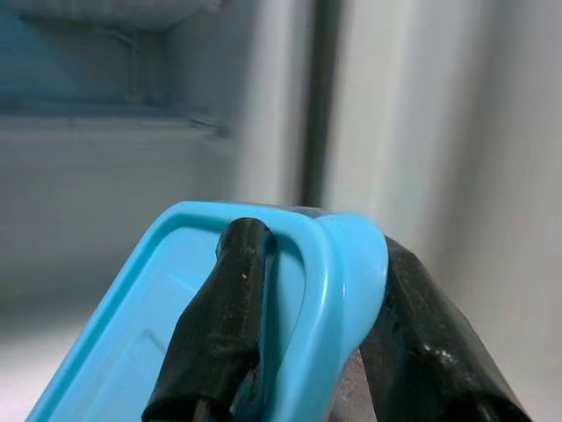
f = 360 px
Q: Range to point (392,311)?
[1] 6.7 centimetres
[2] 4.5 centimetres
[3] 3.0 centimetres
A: [1]
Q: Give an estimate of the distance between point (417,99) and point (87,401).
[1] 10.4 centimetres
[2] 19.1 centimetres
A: [2]
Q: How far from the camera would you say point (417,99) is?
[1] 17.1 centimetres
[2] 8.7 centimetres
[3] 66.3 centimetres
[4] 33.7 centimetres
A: [1]
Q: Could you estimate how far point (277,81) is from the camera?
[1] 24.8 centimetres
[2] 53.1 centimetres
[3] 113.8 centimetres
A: [1]
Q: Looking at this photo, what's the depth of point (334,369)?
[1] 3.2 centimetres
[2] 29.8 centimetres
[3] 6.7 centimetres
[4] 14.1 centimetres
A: [3]
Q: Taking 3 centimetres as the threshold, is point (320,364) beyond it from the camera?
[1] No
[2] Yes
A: [2]
